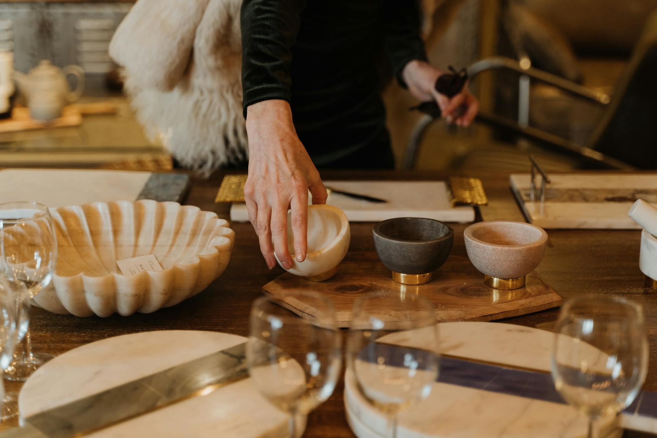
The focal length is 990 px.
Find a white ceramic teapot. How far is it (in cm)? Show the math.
Location: (49, 89)
Edges: (25, 97), (84, 77)
Size in pixels = √((84 − 25)² + (97 − 77)²) = 62 px
Real size ≈ 16.1 cm
Depth = focal length × real size ÷ size in pixels = 990 × 16.1 ÷ 62 = 257.1 cm
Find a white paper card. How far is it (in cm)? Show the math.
Location: (139, 265)
Edges: (119, 267), (159, 262)
Size in pixels = √((159 − 119)² + (267 − 262)²) = 40 px
Real size ≈ 5.2 cm
Depth = focal length × real size ÷ size in pixels = 990 × 5.2 ÷ 40 = 128.7 cm
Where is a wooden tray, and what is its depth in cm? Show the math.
Location: (441, 292)
Edges: (265, 286), (559, 297)
Size in pixels = √((559 − 265)² + (297 − 286)²) = 294 px
Real size ≈ 36.1 cm
Depth = focal length × real size ÷ size in pixels = 990 × 36.1 ÷ 294 = 121.6 cm
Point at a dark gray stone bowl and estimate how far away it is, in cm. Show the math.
Location: (412, 244)
Edges: (374, 243), (451, 245)
Size in pixels = √((451 − 374)² + (245 − 243)²) = 77 px
Real size ≈ 9.5 cm
Depth = focal length × real size ÷ size in pixels = 990 × 9.5 ÷ 77 = 122.1 cm
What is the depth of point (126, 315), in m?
1.153
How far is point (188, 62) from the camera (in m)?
1.617
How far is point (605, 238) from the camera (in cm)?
139.2
